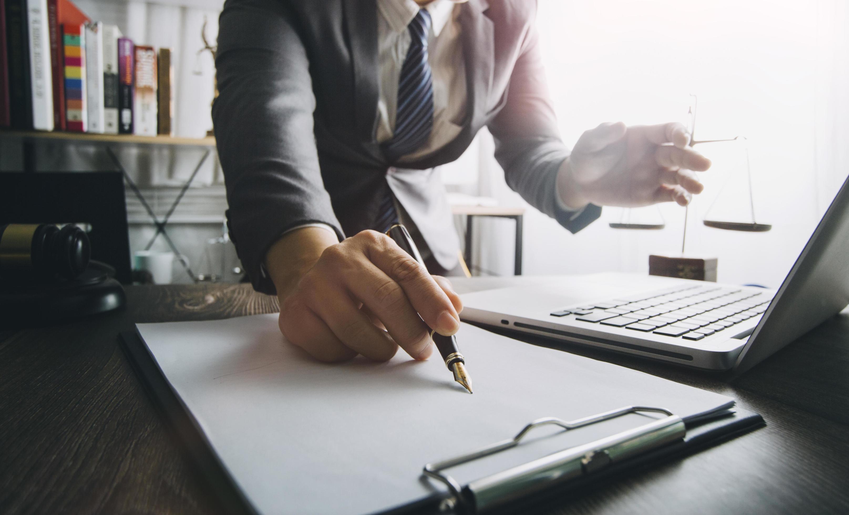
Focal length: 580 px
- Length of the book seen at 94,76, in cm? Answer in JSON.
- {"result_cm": 27.2}
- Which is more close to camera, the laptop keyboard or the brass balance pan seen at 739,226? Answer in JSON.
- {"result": "laptop keyboard"}
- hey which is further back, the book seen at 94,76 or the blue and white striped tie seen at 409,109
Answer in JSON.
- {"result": "book"}
